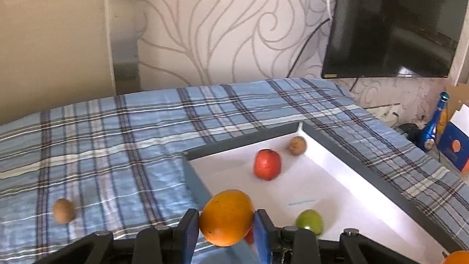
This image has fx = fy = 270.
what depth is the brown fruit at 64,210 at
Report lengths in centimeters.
~23.6 cm
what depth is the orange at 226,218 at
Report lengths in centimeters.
~14.1 cm
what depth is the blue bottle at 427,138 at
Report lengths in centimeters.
~103.3 cm
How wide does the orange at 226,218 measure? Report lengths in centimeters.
~2.7 cm
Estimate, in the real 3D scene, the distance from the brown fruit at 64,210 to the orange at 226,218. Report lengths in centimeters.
~19.1 cm
